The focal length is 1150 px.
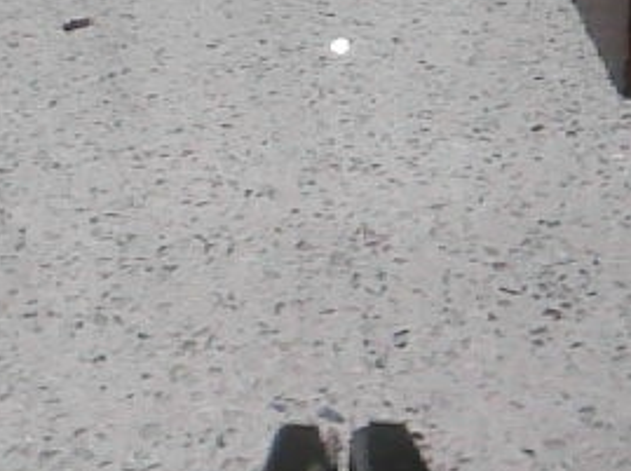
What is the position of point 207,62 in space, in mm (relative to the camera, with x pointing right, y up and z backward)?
(-28, 44, -294)

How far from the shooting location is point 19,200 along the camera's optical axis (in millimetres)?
251

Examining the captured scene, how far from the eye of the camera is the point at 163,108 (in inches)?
10.93

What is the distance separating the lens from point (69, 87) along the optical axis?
11.41 inches

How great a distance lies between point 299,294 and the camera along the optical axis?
219 millimetres

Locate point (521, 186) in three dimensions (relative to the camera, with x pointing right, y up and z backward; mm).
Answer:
(43, 10, -240)

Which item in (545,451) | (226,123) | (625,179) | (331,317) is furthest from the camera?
(226,123)

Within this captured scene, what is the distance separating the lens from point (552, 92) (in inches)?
10.56

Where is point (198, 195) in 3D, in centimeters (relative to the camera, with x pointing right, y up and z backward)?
(-2.5, 0.9, -24.7)

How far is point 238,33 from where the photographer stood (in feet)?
1.002

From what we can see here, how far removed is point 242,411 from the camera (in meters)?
0.197

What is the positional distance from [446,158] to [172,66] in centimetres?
8.3

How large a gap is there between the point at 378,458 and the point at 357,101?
176mm

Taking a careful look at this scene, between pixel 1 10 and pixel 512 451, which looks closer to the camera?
pixel 512 451

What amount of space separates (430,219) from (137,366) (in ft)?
0.218

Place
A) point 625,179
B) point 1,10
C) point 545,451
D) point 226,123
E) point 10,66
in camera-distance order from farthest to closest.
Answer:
point 1,10 > point 10,66 > point 226,123 > point 625,179 > point 545,451

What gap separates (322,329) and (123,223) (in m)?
0.055

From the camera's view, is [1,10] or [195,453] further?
[1,10]

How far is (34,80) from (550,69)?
0.424ft

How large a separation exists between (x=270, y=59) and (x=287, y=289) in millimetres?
91

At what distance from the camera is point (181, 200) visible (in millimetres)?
246

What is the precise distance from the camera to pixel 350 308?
214 mm

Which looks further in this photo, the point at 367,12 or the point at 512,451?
the point at 367,12
